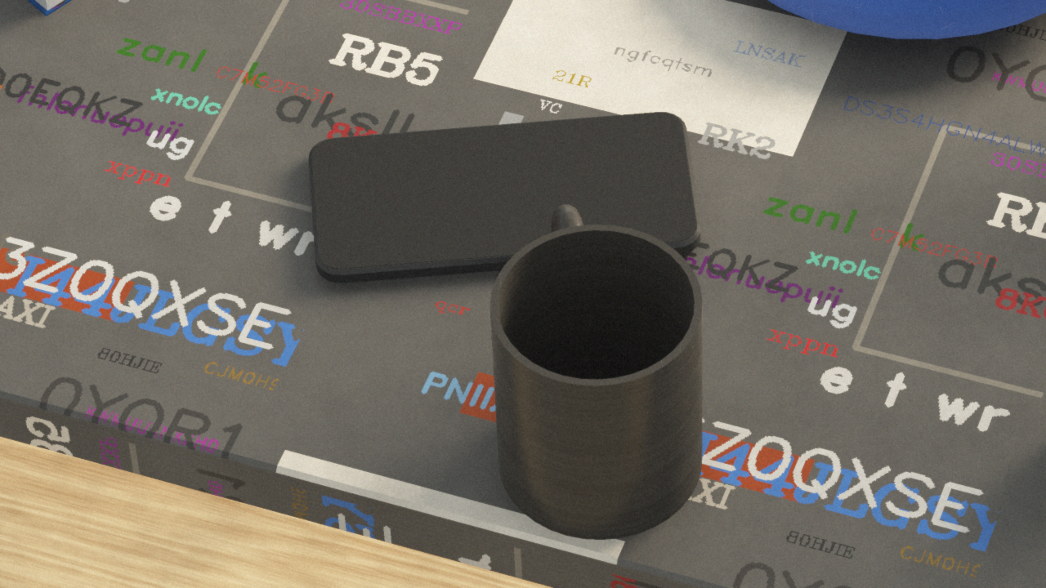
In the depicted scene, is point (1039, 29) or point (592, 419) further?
point (1039, 29)

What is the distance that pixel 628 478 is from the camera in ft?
5.386

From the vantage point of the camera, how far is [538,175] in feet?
5.844

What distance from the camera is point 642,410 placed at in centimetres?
161.4

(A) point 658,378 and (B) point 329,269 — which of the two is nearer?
(A) point 658,378

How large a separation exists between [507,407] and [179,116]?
257mm

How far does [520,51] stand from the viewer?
1839 mm

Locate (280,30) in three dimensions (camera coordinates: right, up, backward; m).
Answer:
(-0.103, 0.112, -1.852)

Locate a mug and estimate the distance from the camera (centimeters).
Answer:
(597, 331), 169.2 centimeters

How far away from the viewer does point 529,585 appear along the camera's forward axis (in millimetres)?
2705

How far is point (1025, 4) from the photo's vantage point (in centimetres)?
182.5

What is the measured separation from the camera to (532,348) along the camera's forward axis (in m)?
1.684

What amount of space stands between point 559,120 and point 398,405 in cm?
15.8

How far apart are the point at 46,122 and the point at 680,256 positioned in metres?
0.323

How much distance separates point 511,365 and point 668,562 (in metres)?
0.107

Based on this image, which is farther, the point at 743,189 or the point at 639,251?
the point at 743,189

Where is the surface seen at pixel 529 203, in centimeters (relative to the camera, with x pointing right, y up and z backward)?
(0.3, 3.7, -177.1)

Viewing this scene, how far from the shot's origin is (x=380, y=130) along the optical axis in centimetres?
181.2
